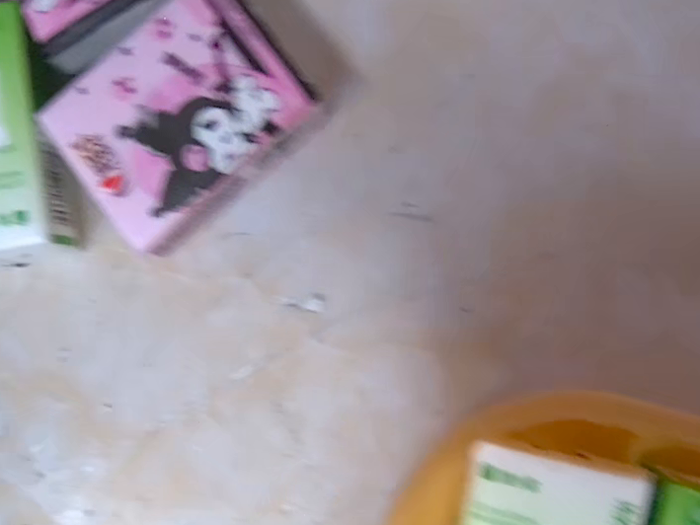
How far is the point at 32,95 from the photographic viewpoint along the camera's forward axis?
211 millimetres

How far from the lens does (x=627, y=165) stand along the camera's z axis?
23.1cm

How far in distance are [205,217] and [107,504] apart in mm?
99

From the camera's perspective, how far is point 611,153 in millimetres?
231

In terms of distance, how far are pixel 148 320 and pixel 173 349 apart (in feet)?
0.042

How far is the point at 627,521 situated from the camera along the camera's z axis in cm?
18.3

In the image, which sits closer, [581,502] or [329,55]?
[581,502]

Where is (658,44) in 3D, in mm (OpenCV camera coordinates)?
(104, -68, 234)

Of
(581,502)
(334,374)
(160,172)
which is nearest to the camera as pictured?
(581,502)

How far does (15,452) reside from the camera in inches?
8.85

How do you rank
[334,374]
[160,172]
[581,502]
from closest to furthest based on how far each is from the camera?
[581,502]
[160,172]
[334,374]

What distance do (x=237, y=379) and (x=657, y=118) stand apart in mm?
165

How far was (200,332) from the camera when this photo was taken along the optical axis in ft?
0.747

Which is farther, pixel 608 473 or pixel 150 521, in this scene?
pixel 150 521

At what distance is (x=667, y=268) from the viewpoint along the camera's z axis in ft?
0.747

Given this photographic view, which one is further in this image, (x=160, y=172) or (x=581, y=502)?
(x=160, y=172)

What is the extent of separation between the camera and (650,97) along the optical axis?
0.232 meters

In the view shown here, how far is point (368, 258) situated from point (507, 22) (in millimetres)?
89

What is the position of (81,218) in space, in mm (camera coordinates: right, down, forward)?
(-94, -14, 232)

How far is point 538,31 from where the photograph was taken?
0.770ft

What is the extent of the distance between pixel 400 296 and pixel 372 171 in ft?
0.135

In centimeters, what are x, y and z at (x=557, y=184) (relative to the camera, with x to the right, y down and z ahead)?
(7.0, -2.4, 23.0)

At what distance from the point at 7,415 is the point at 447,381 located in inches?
6.04
